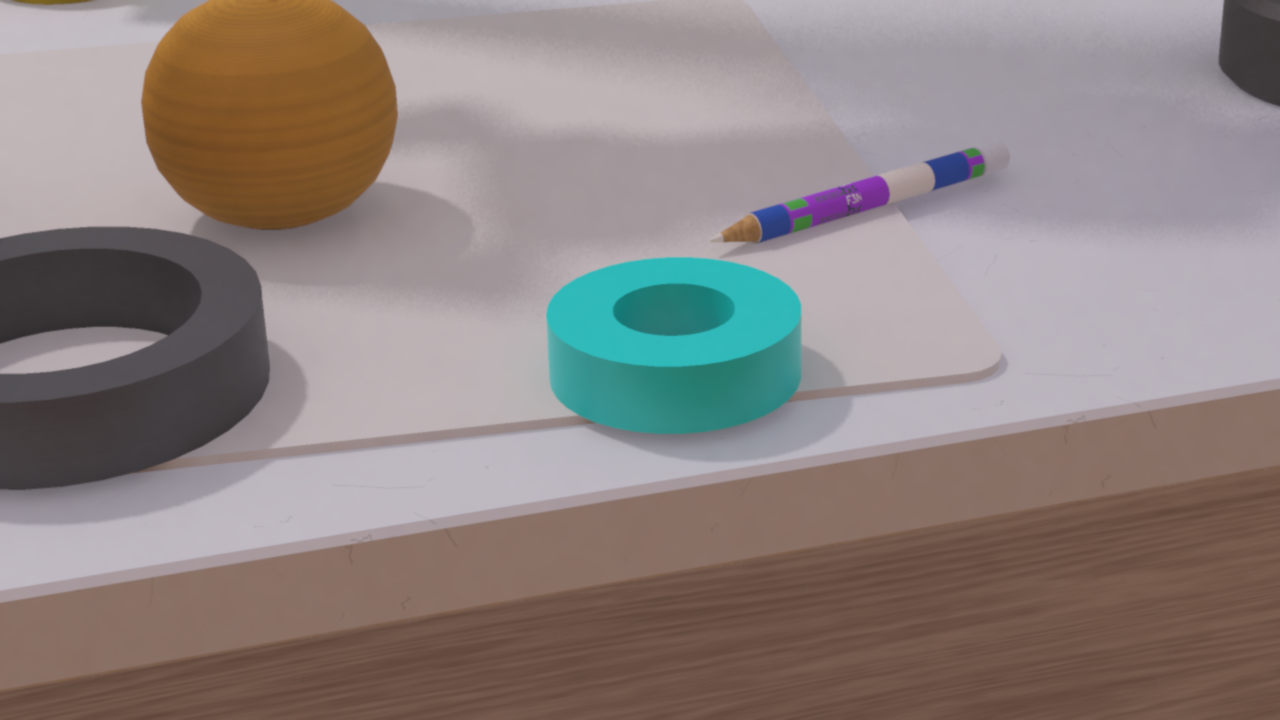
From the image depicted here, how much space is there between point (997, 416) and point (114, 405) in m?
0.221

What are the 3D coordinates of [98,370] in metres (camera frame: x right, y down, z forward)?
(-0.133, 0.003, 0.563)

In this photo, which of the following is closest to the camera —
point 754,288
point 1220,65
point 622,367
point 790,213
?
point 622,367

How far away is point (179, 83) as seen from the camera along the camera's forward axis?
2.174ft

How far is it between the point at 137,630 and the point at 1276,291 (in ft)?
1.077

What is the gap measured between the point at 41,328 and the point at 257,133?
0.270 feet

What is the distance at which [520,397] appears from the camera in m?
0.597

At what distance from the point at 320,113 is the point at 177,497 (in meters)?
0.147

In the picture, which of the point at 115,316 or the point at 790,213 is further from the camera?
the point at 790,213

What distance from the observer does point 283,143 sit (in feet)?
2.165

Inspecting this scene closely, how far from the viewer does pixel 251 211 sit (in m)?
0.674

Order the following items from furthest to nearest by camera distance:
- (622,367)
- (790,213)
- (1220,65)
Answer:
1. (1220,65)
2. (790,213)
3. (622,367)

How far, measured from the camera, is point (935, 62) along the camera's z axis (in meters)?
0.829

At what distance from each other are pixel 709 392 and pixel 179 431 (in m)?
0.132

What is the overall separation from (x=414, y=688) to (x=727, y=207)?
35.00 inches

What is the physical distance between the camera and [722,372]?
571mm

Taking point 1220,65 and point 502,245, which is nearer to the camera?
point 502,245

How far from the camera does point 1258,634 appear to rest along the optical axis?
1.566 m

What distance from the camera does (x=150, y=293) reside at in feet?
2.074

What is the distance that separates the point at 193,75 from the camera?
2.167 feet

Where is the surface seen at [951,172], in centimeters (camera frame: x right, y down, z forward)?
(9.6, -5.8, 71.1)

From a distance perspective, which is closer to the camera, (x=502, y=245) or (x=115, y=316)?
(x=115, y=316)

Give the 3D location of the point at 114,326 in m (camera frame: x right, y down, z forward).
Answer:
(-0.147, -0.009, 0.641)
